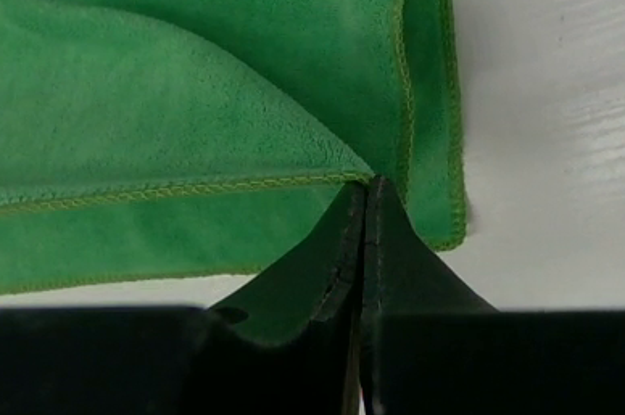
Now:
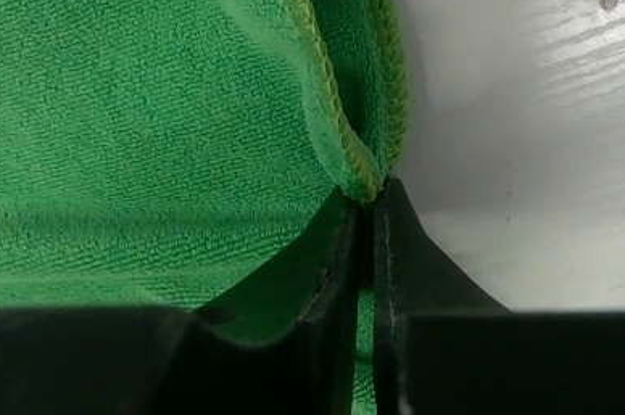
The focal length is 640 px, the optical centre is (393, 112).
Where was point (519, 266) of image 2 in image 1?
[566, 73]
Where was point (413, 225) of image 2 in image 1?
on the gripper
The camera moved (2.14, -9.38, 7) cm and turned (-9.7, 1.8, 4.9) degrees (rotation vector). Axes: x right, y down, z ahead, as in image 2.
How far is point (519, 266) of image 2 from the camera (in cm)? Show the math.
In image 1: (566, 73)
Lens distortion: small
Corrected for the turn = (566, 73) rotated by (9.7, -1.8, -4.9) degrees = (540, -51)
Shift in y = -51 - 266 = -317 px
Pixels from centre = -51 - 112 = -163 px
Depth = (focal length × move down - pixels from centre × move ahead) / shift = (640 × (-9.38) - (-163) × 7) / (-317) = (-6003.2 - (-1141)) / (-317) = -4862.2 / (-317) = 15.3 cm
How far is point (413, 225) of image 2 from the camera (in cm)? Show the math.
In image 1: it moves with the camera, so can't triangulate
Depth by eye ≈ 11.1 cm
